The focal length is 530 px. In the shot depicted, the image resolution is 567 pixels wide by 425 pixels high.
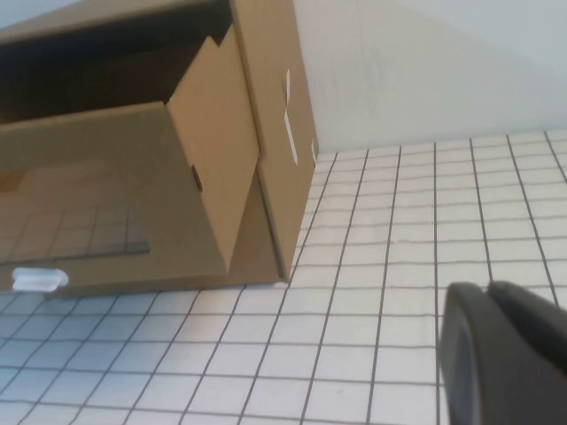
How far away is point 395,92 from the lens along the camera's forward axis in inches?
28.24

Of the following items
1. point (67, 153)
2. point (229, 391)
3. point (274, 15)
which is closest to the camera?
point (67, 153)

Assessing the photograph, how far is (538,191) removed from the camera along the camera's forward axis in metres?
0.58

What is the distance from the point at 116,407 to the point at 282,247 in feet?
0.66

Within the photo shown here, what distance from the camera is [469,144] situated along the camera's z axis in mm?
715

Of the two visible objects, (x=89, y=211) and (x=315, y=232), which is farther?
(x=315, y=232)

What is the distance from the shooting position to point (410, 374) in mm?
400

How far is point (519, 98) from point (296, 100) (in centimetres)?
29.2

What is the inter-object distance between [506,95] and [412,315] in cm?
38.3

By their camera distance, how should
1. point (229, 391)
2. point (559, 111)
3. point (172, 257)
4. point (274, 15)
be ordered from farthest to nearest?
point (559, 111)
point (274, 15)
point (229, 391)
point (172, 257)

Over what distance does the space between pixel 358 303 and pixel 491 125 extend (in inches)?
14.77

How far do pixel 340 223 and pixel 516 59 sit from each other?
0.31m

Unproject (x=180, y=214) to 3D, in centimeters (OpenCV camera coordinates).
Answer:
(-5.9, -0.2, 32.8)

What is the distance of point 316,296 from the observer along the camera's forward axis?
1.647ft

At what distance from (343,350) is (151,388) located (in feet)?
0.53

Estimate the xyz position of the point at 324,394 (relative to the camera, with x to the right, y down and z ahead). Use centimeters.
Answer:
(3.6, 13.1, 39.9)

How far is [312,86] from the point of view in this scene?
0.73 metres

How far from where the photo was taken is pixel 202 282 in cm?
54.5

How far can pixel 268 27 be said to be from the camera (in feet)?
1.73

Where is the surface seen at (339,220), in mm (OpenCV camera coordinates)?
(73, 3, 612)

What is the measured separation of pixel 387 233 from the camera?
0.57 m

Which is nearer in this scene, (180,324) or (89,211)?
(89,211)

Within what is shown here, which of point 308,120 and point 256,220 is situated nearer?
point 256,220
